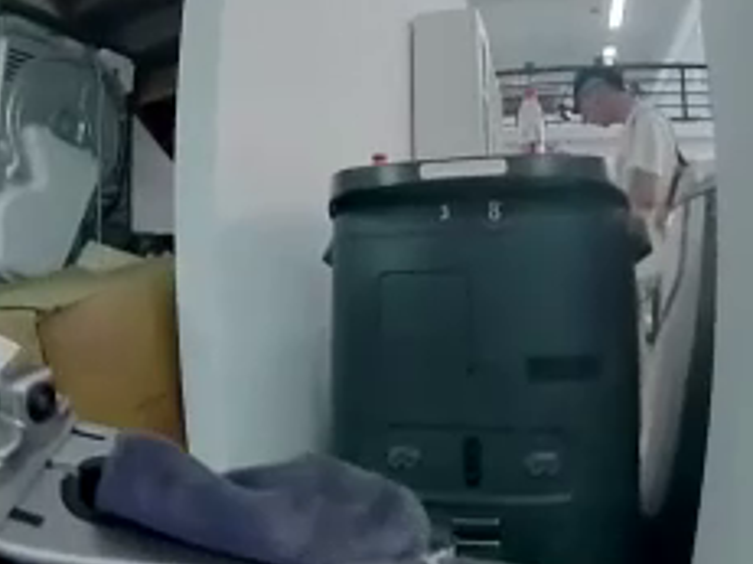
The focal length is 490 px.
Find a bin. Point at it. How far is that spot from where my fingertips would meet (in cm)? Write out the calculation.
Where the fingertips would meet: pixel (396, 550), depth ≈ 10.7 cm
Bin: pixel (497, 353), depth ≈ 74.5 cm
Ahead = object depth − fingertip depth = 74.5 − 10.7 = 63.8 cm
Right of the fingertips ≈ 11.4 cm
Down from the fingertips ≈ 0.0 cm
Distance = √(ahead² + right² + down²) = √(63.8² + 11.4² + 0.0²) = 64.8 cm
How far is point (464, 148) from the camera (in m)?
1.713
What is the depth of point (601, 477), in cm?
74.9
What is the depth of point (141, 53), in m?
1.792
